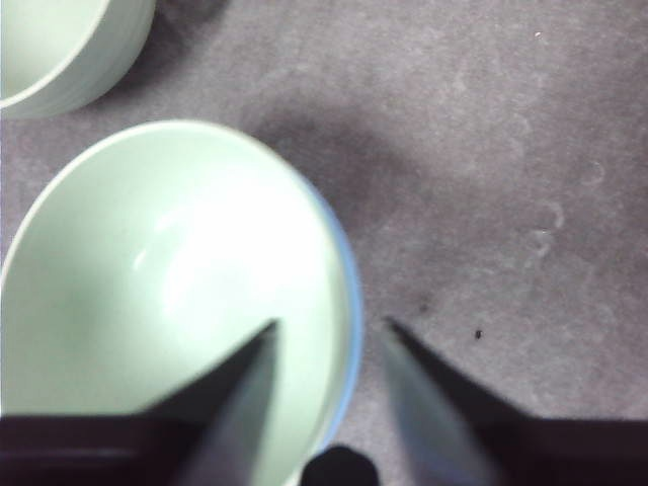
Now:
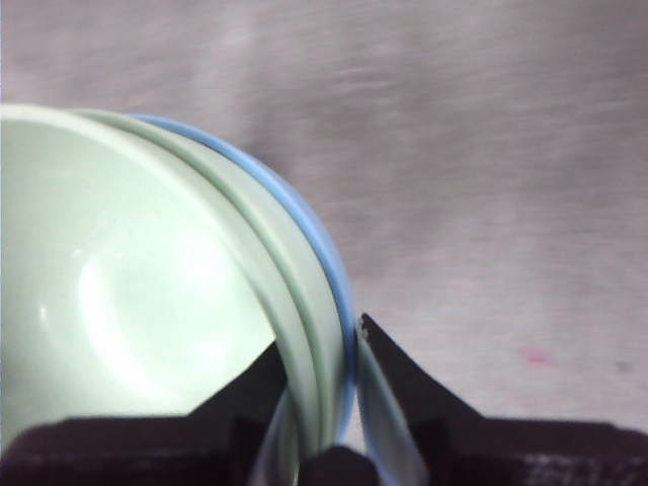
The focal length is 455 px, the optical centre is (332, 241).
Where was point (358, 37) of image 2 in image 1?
out of view
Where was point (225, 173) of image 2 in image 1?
moved
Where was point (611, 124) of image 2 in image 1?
out of view
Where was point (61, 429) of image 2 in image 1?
on the gripper
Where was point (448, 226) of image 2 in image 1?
out of view
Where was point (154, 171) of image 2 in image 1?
moved
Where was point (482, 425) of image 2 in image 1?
on the gripper
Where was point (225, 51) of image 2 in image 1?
out of view
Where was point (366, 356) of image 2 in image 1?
on the gripper
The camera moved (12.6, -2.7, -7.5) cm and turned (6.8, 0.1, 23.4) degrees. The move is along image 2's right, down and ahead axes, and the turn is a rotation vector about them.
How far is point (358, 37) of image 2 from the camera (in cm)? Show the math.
Same point in image 1: out of view, so can't triangulate
Depth ≈ 25.3 cm
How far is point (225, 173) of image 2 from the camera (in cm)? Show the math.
Same point in image 1: it moved, so can't triangulate
Depth ≈ 11.3 cm
